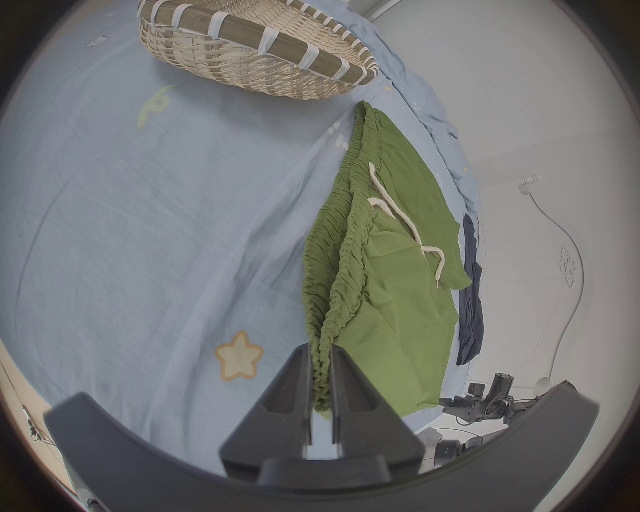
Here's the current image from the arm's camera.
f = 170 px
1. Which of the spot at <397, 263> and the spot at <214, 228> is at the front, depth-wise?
the spot at <214, 228>
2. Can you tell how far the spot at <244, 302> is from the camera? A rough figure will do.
114 mm
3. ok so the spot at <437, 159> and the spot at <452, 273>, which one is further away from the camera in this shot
the spot at <437, 159>
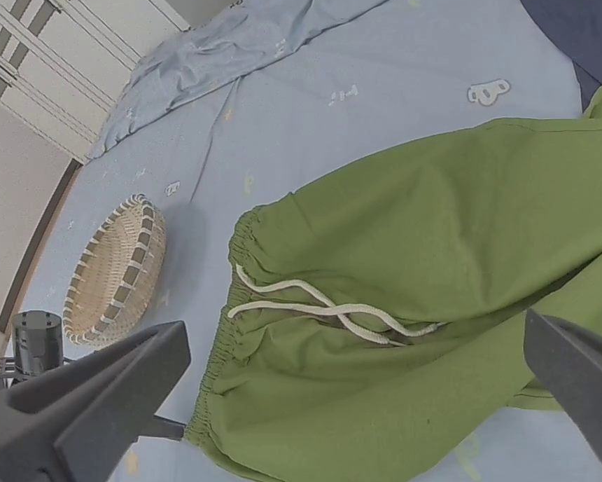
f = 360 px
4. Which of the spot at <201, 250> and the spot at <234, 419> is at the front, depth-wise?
the spot at <234, 419>
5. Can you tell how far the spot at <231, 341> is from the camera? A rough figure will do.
415 mm
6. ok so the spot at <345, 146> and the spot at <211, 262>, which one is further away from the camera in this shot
the spot at <211, 262>
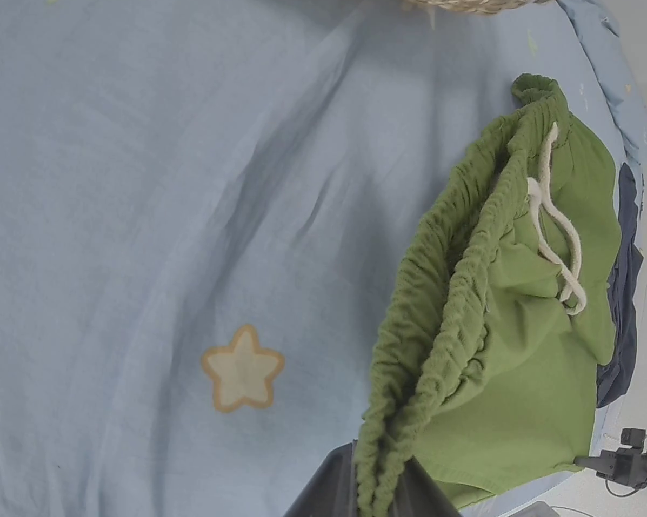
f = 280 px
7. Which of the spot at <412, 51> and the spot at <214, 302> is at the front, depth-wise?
the spot at <214, 302>
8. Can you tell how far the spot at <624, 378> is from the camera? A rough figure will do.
354 mm
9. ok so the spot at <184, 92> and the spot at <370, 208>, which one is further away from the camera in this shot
the spot at <370, 208>
